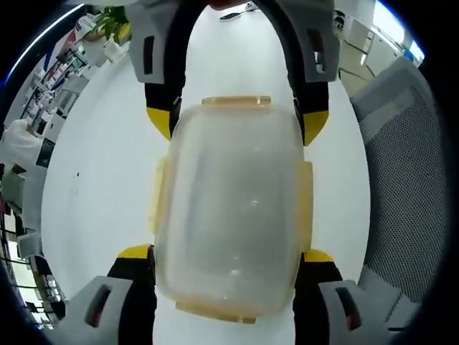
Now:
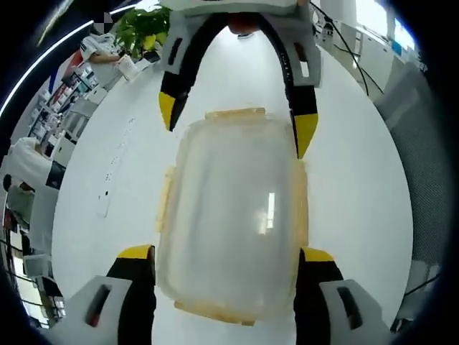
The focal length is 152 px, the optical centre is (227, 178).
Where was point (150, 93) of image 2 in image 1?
[122, 79]
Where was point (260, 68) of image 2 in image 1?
[220, 53]
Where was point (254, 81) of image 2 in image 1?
[207, 68]
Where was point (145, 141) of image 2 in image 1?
[108, 128]
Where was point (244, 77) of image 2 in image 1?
[199, 63]
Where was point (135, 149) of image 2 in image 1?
[100, 136]
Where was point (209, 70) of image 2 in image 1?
hidden
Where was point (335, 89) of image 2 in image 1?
hidden
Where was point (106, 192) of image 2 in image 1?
[79, 173]
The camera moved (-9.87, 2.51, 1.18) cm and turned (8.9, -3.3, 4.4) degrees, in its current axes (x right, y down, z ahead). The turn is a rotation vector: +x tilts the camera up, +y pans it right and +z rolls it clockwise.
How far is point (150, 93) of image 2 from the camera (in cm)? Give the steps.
Same point in image 1: (122, 79)
Lens distortion: too large to triangulate
Depth ≈ 37.5 cm
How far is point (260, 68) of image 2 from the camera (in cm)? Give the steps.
Same point in image 1: (220, 53)
Lens distortion: too large to triangulate
Depth ≈ 28.7 cm
